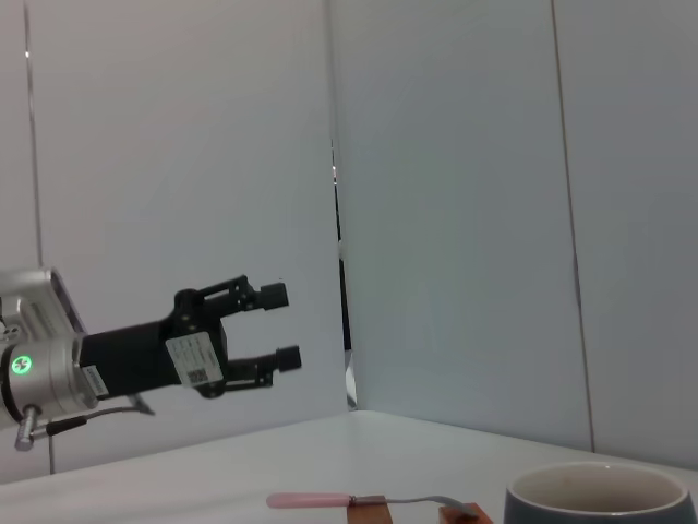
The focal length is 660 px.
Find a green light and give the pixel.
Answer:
(19, 366)

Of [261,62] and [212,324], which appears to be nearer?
[212,324]

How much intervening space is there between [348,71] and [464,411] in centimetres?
51.2

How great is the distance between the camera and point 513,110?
2.429ft

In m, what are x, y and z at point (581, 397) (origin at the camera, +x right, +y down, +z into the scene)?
(0.235, 0.140, 0.694)

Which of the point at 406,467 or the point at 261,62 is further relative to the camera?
the point at 261,62

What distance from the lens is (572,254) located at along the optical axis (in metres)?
0.692

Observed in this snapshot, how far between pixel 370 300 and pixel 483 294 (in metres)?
0.216

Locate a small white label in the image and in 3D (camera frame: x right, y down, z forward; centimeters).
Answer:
(193,358), at (-11.6, 6.8, 47.3)

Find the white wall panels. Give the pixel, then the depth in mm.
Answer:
(458, 218), 816 mm

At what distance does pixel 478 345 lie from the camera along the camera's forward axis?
2.640 feet

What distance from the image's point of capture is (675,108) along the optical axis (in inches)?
23.40

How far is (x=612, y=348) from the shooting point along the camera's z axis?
66.2 centimetres

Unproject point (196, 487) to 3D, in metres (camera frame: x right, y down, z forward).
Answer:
(-0.157, 0.220, 0.655)

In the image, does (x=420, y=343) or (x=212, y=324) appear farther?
(x=420, y=343)

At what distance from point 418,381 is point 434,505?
340 millimetres

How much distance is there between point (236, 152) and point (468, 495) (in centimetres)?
55.2

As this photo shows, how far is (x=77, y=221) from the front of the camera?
2.608ft

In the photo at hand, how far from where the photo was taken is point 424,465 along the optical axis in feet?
2.234

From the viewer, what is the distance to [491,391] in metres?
0.793
